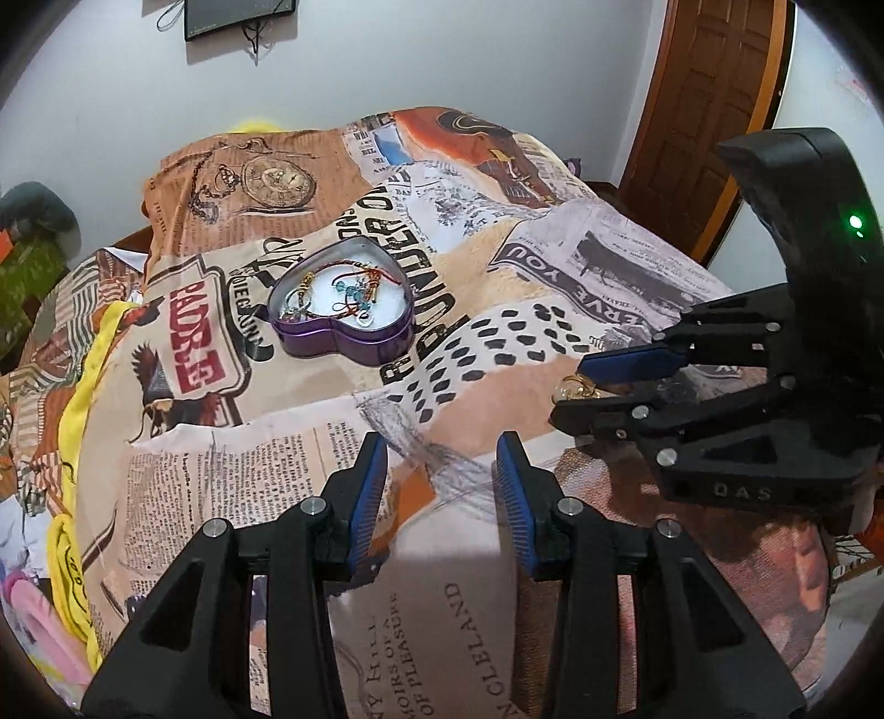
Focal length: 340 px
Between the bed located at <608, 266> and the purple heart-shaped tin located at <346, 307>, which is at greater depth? bed
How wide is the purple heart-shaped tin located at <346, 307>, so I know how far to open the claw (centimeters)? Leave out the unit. 10.0
